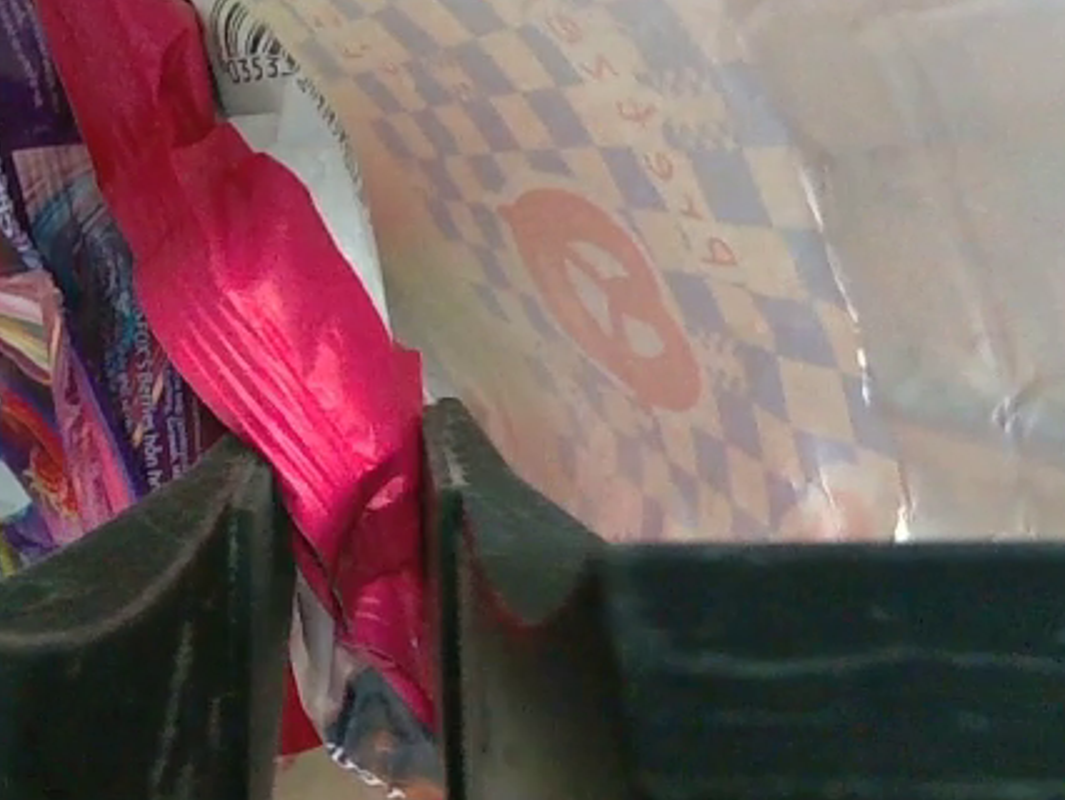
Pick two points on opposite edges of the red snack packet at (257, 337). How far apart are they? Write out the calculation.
Physical span ≈ 2.6 cm
Opposite edges: (189, 380), (355, 278)
Apparent span = √((355 - 189)² + (380 - 278)²) = 195 px
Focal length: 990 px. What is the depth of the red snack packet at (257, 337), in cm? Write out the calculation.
Depth = focal length × physical span / apparent span = 990 × 2.6 / 195 = 13.2 cm
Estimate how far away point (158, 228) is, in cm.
13.2
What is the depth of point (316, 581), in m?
0.12
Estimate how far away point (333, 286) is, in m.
0.13
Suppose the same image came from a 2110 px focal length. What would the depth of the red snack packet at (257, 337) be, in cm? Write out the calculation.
Depth = focal length × physical span / apparent span = 2110 × 2.6 / 195 = 28.1 cm
